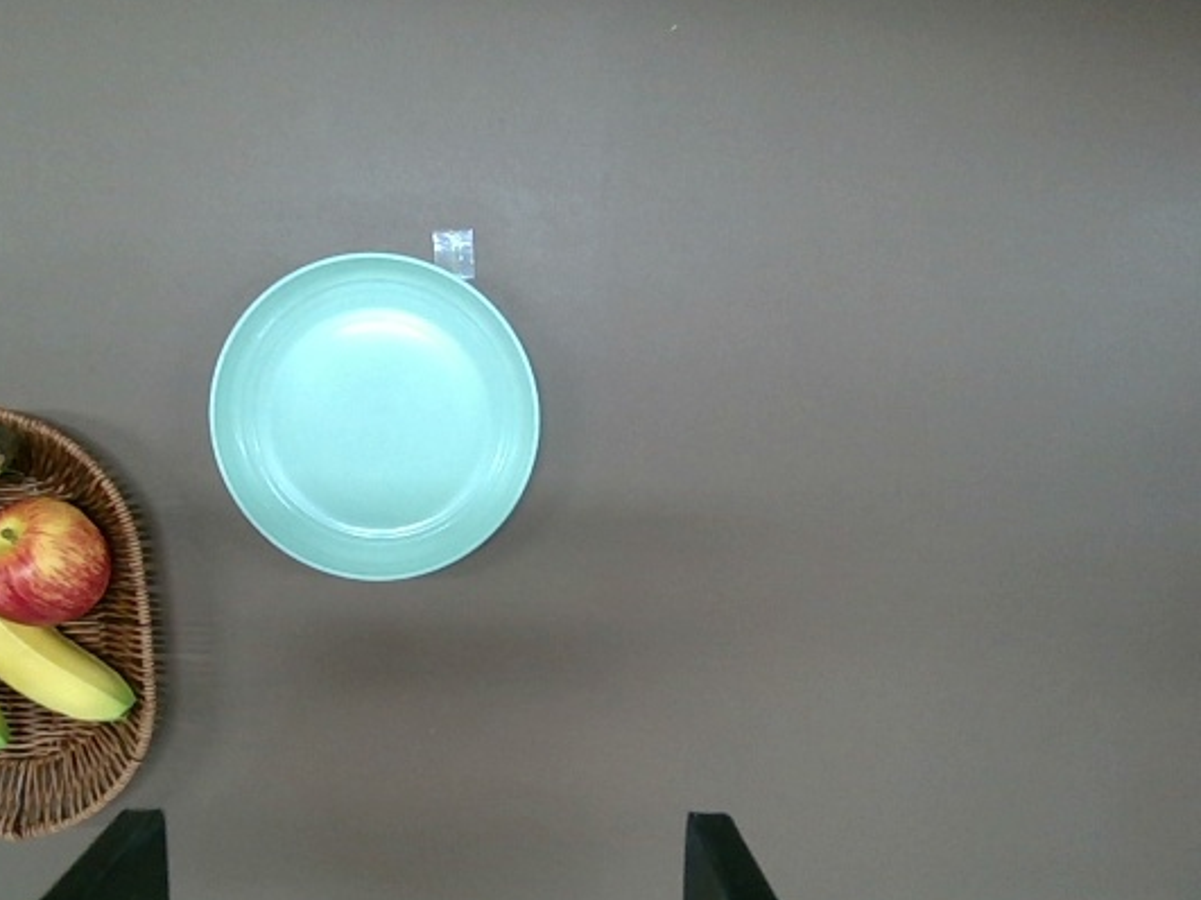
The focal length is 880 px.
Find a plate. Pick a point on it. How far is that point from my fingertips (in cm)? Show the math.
Where the fingertips would meet: pixel (429, 831), depth ≈ 16.4 cm
Plate: pixel (376, 417), depth ≈ 54.9 cm
Forward = object depth − fingertip depth = 54.9 − 16.4 = 38.5 cm
Right of the fingertips ≈ -5.7 cm
Down from the fingertips ≈ -11.4 cm
Total distance = √(forward² + right² + down²) = √(38.5² + (-5.7)² + (-11.4)²) = 40.6 cm
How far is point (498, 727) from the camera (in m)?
0.593
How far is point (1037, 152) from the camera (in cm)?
53.8
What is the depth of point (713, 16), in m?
0.521
